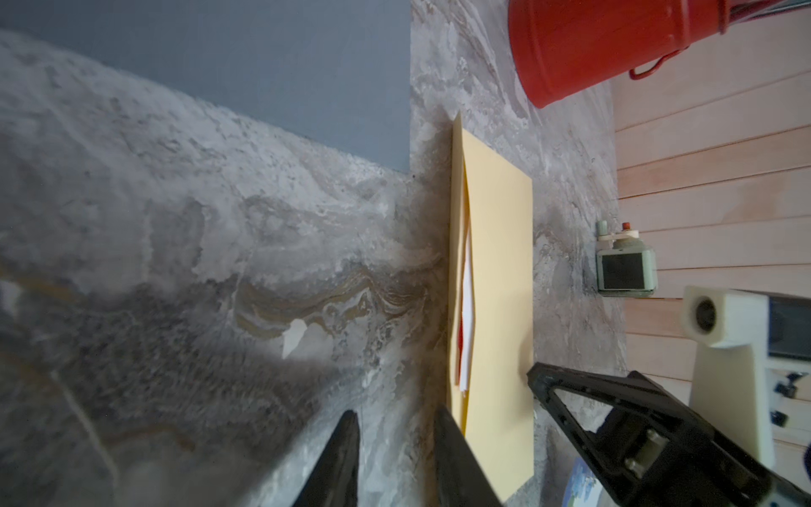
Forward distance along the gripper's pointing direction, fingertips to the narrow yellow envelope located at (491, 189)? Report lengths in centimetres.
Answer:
12.2 cm in the pointing direction.
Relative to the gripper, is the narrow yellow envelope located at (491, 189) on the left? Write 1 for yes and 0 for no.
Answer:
0
